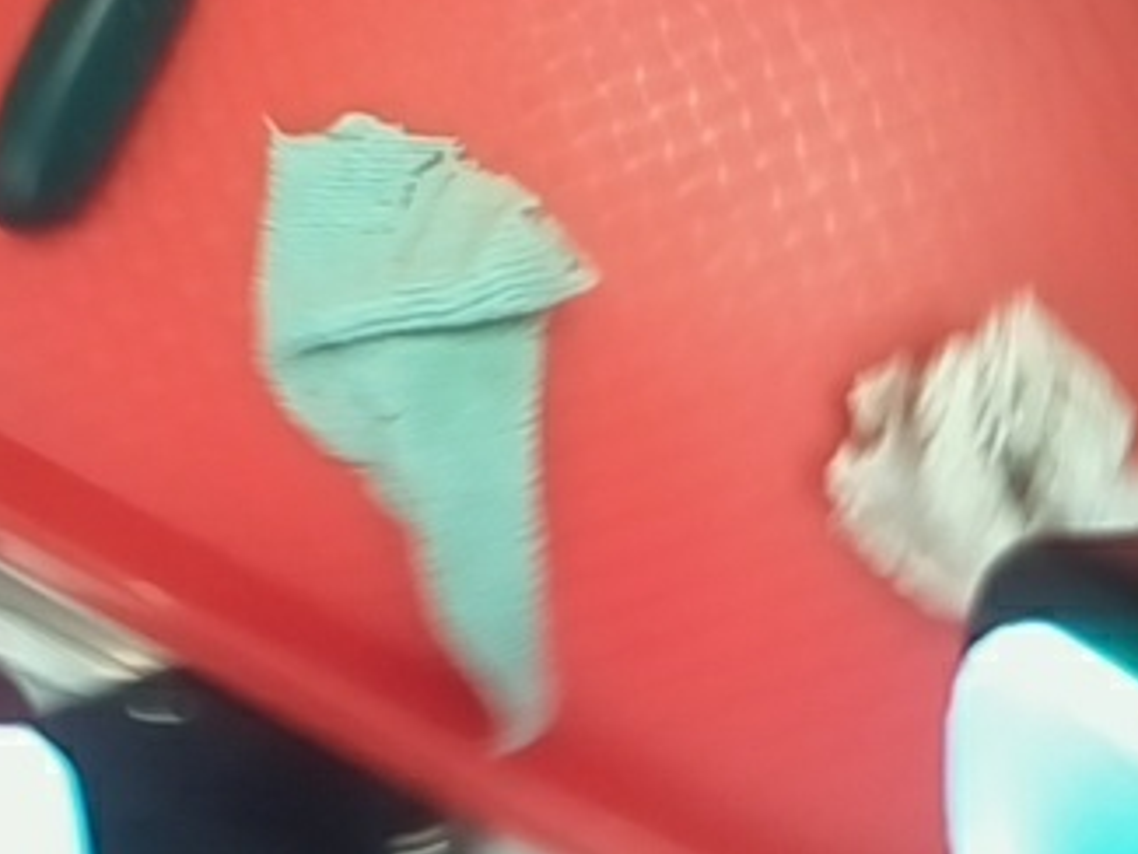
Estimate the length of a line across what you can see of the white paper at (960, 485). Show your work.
True size ≈ 6.5 cm
Endpoints: (850, 541), (1128, 402)
Apparent size = √((1128 − 850)² + (541 − 402)²) = 311 px
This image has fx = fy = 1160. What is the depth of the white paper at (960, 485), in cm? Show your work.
Distance = focal length × true size ÷ apparent size = 1160 × 6.5 ÷ 311 = 24.2 cm
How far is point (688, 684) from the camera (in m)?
0.246
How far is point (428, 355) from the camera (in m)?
0.251
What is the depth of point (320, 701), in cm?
23.4
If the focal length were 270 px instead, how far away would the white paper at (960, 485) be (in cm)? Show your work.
Distance = focal length × true size ÷ apparent size = 270 × 6.5 ÷ 311 = 5.6 cm
